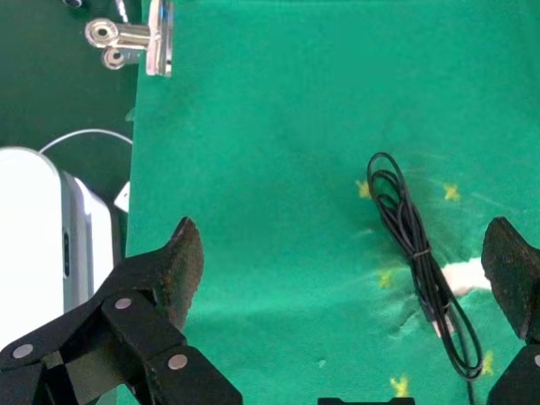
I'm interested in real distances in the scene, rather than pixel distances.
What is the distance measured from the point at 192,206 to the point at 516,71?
290 mm

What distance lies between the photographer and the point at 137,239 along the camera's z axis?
0.32 meters

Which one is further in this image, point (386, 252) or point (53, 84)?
point (53, 84)

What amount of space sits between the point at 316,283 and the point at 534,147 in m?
0.21

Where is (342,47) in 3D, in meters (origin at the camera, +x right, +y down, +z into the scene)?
(0.062, -0.131, 0.361)

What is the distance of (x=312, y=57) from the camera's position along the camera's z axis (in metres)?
0.36

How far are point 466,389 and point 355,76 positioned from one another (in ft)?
0.82

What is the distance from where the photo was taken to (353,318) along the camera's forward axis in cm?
30.0

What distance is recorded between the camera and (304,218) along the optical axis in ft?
1.05

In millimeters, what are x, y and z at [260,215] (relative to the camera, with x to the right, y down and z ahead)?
(-7, 10, 324)

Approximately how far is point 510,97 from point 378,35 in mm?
122

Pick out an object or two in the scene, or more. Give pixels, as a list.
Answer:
- thin bundled black cable (419, 268)

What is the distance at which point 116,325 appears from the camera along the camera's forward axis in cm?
9.7

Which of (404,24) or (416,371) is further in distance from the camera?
(404,24)

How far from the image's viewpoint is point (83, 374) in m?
0.10

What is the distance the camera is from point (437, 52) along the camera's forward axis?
1.172 ft

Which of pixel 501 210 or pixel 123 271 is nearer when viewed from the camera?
pixel 123 271

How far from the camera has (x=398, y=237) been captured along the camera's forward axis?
11.96 inches
